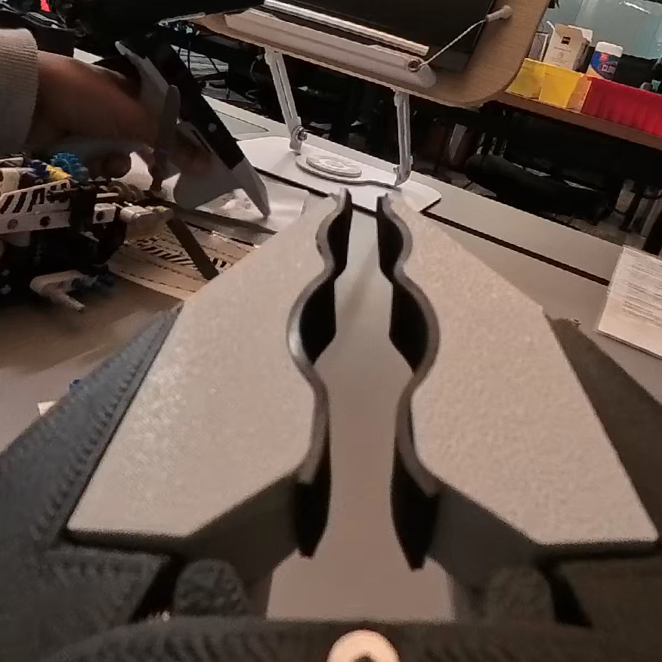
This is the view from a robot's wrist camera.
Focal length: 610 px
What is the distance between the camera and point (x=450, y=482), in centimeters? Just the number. 7.2
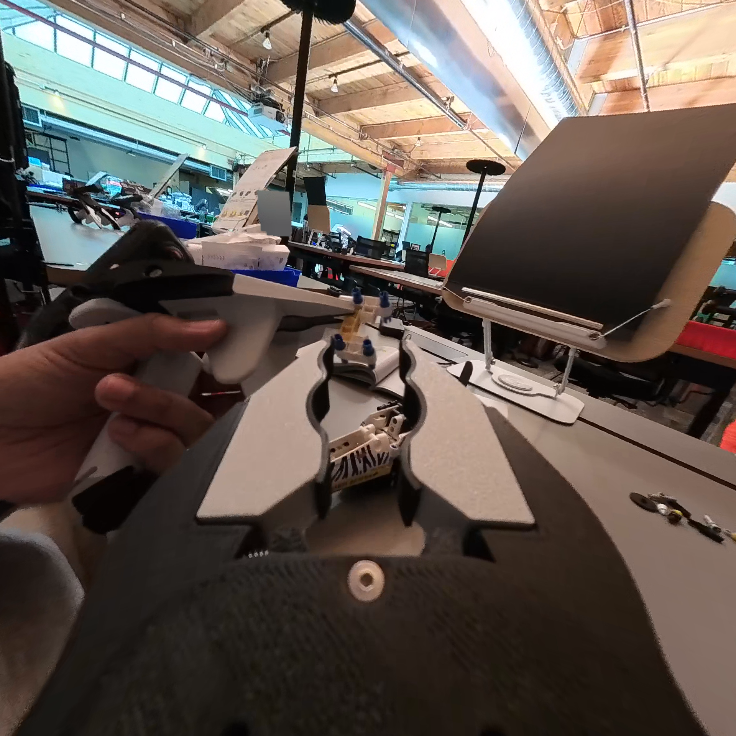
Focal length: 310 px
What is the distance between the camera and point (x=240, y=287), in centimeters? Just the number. 15.8
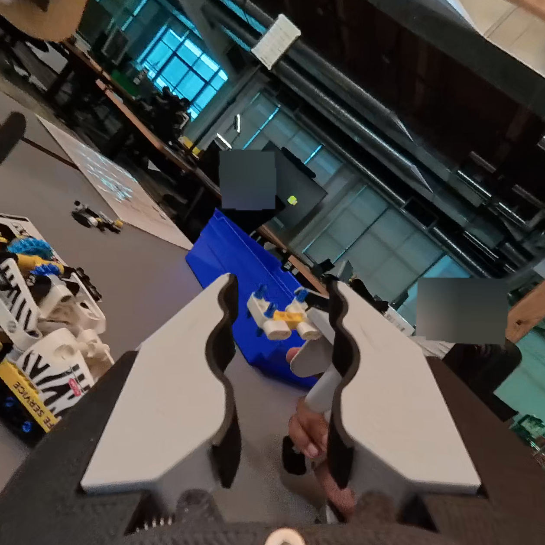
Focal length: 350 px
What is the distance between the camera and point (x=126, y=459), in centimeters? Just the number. 6.4
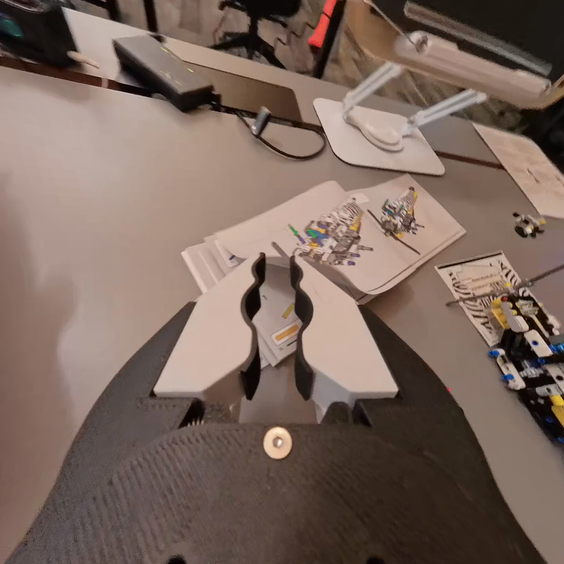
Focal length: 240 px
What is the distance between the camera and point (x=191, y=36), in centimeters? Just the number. 181.9
